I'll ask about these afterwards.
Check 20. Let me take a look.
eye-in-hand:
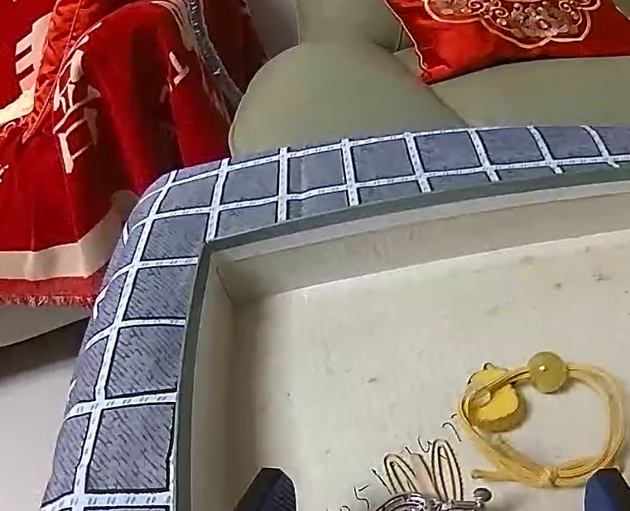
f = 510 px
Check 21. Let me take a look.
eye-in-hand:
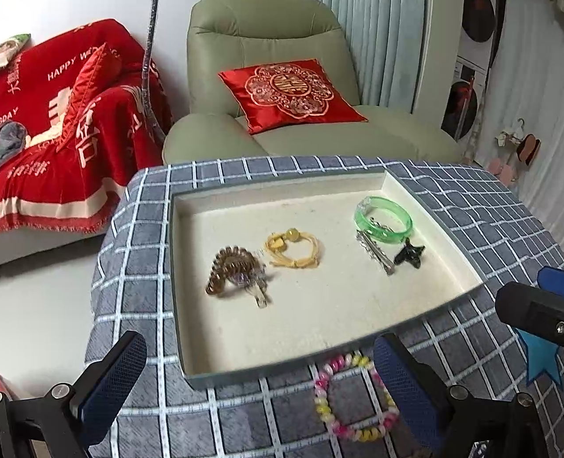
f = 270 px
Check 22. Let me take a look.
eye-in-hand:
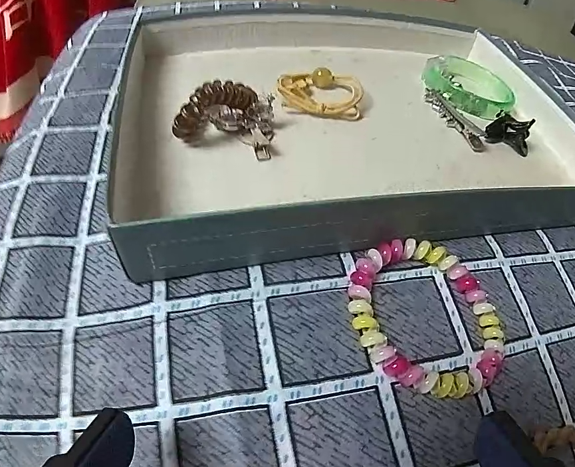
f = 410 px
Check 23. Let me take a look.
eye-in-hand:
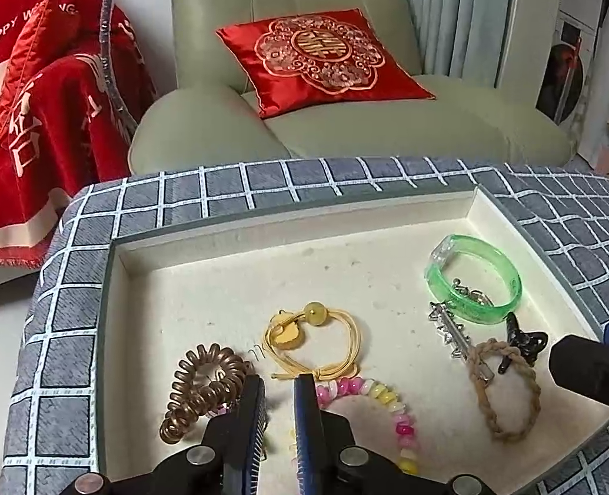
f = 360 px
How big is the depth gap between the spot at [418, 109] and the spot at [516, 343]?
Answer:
Relative to the spot at [516, 343], the spot at [418, 109] is further back by 535mm.
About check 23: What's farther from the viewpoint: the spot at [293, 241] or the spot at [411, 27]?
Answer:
Ranking the spot at [293, 241] and the spot at [411, 27] by depth, the farther comes out as the spot at [411, 27].
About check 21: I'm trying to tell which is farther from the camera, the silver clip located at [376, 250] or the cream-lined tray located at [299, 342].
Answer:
Depth comparison of the silver clip located at [376, 250] and the cream-lined tray located at [299, 342]: the farther is the silver clip.
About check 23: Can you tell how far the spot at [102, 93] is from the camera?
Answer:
The spot at [102, 93] sits 594mm from the camera.
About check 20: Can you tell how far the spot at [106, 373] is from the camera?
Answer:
From where the picture was taken, the spot at [106, 373] is about 202mm away.
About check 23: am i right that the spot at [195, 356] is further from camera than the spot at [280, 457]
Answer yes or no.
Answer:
yes
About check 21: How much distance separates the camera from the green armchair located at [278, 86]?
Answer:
Along the camera's viewing axis, the green armchair located at [278, 86] is 839mm out.
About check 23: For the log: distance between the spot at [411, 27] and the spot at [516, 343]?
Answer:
Measured in 3D, the distance from the spot at [411, 27] to the spot at [516, 343] is 1226mm.
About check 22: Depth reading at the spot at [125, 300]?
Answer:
The distance from the camera to the spot at [125, 300] is 152mm.
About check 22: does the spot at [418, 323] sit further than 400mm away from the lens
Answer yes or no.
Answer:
no
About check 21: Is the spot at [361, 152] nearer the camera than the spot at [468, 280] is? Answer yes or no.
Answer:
no
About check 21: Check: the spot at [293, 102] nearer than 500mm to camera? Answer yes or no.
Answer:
no
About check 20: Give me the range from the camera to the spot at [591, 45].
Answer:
The spot at [591, 45] sits 643mm from the camera.
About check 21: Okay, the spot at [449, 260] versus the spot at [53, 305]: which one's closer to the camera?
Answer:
Of the spot at [449, 260] and the spot at [53, 305], the one in front from the camera's view is the spot at [449, 260].
